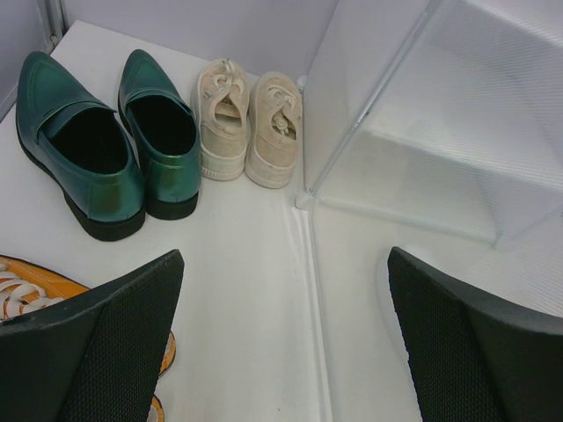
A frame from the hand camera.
**closer one? the orange sneaker at pixel (18, 281) / the point at (425, 341)**
point at (425, 341)

**closer one? the cream sneakers at pixel (251, 127) / the green heels at pixel (97, 158)**
green heels

**How far would I have to move to get from the cream sneakers at pixel (251, 127) to the orange sneaker at pixel (18, 281) in a straight line? In mm, please. Just the number.**
368

**What's the depth to the point at (104, 206)? In mm, please. Just the number.**
372

**Compute the norm of the vector from the point at (104, 206) to the green heels at pixel (97, 158). In mm, please. Just the number.**
85

**How far back from the lens is the point at (147, 40)? In mm, please. Just the number.**
626

**Can you tell if the point at (101, 265) is closer to the camera than the point at (308, 226)? (Y/N)**
Y.

**is the point at (383, 87) more distant from the lens than the point at (236, 149)
(Y/N)**
N.

